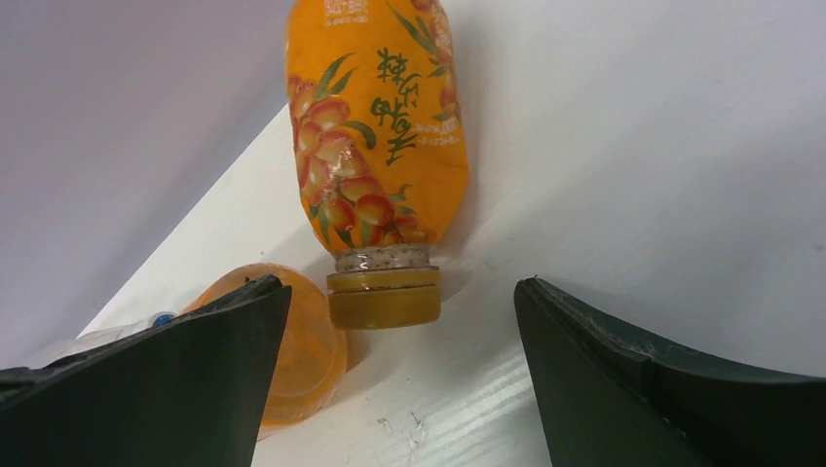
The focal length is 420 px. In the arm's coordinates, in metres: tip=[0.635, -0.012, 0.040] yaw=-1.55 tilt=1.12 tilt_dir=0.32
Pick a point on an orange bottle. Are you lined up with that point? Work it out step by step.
Orange bottle: at (371, 70)
Spot straight below the gripper: (401, 284)
Offset right in the picture ≈ 0.008 m (measured parallel to the ground, though from here the point appears left of the landing spot)
Offset up in the picture ≈ 0.064 m
Picture right, in the arm's axes = (cos(yaw), sin(yaw)) = (cos(-1.55), sin(-1.55)) = (0.021, -1.000)
Picture up, in the arm's axes = (-sin(yaw), cos(yaw)) = (1.000, 0.021)
Move = offset right * picture right + offset up * picture up = 0.008 * (0.021, -1.000) + 0.064 * (1.000, 0.021) = (0.064, -0.007) m
Target = tip + move = (0.635, -0.012) + (0.064, -0.007) = (0.699, -0.019) m
Distance to move = sqrt(0.064^2 + (-0.007)^2) = 0.064 m
Lined up (within 0.02 m)? 0.064 >= 0.02, so no
